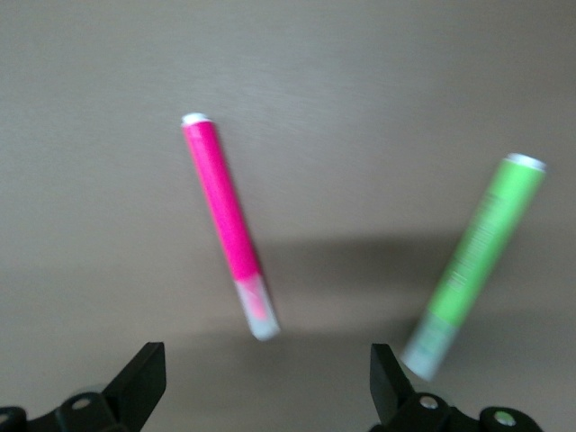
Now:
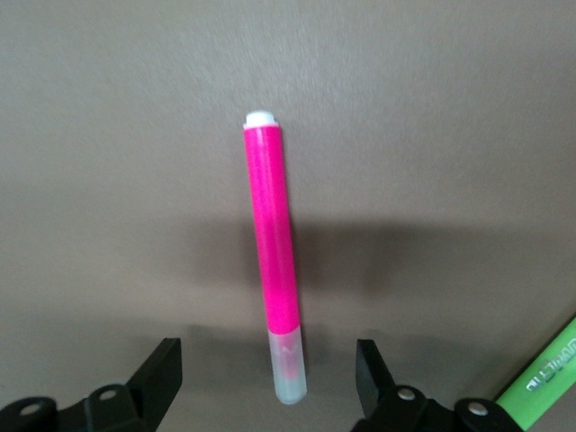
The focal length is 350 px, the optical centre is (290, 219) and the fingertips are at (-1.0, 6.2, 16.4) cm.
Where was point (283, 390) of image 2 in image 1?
[256, 328]
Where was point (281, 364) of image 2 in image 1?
[250, 307]
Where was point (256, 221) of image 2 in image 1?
[207, 196]
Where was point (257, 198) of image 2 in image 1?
[201, 179]
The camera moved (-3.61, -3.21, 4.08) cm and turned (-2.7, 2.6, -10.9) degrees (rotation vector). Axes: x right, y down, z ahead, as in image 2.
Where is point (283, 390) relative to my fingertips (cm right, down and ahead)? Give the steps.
In image 1: (256, 328)
Lens distortion: small
Without the rotation = (256, 328) rotated by (2.7, -2.6, 10.9) degrees = (222, 301)
Shift in y = 301 - 390 = -89 px
Pixels from centre = 301 - 219 = 82 px
Depth = (focal length * move down - pixels from centre * move ahead) / shift = (350 * (-3.21) - 82 * 4.08) / (-89) = (-1123.5 - 334.56) / (-89) = -1458.06 / (-89) = 16.4 cm
Right of the camera = (x - centre x) * depth / focal length = (283 - 290) * 16.4 / 350 = -0.3 cm
Down from the camera = (y - centre y) * depth / focal length = (390 - 219) * 16.4 / 350 = 8.0 cm
Offset = (right, down, depth) - fingertips = (-0.3, 8.0, 16.4) - (-1.0, 6.2, 16.4) = (0.7, 1.8, 0.0) cm
Is that point where the fingertips would close? no
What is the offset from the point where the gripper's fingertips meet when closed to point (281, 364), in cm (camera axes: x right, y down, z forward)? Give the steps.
In image 1: (250, 307)
Lens distortion: small
Without the rotation = (250, 307) rotated by (2.7, -2.6, 10.9) degrees = (220, 280)
Shift in y = 280 - 364 = -84 px
Pixels from centre = 280 - 219 = 61 px
Depth = (focal length * move down - pixels from centre * move ahead) / shift = (350 * (-3.21) - 61 * 4.08) / (-84) = (-1123.5 - 248.88) / (-84) = -1372.38 / (-84) = 16.3 cm
Right of the camera = (x - centre x) * depth / focal length = (281 - 290) * 16.3 / 350 = -0.4 cm
Down from the camera = (y - centre y) * depth / focal length = (364 - 219) * 16.3 / 350 = 6.8 cm
Offset = (right, down, depth) - fingertips = (-0.4, 6.8, 16.3) - (-1.0, 6.2, 16.4) = (0.6, 0.6, -0.1) cm
Is that point where the fingertips would close? yes
